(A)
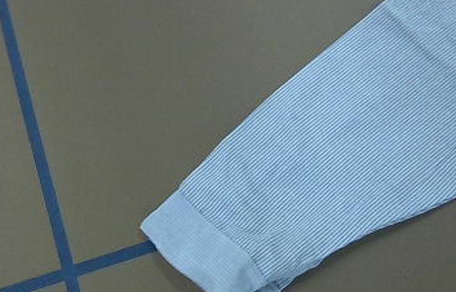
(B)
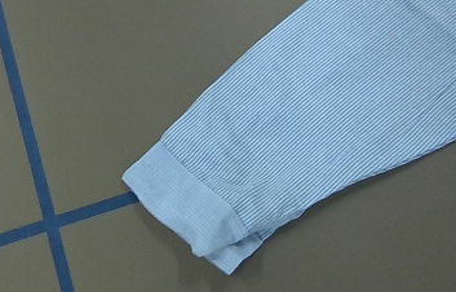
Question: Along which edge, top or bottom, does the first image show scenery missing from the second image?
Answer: Top.

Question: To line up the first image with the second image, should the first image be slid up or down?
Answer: Up.

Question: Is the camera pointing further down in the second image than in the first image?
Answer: Yes.

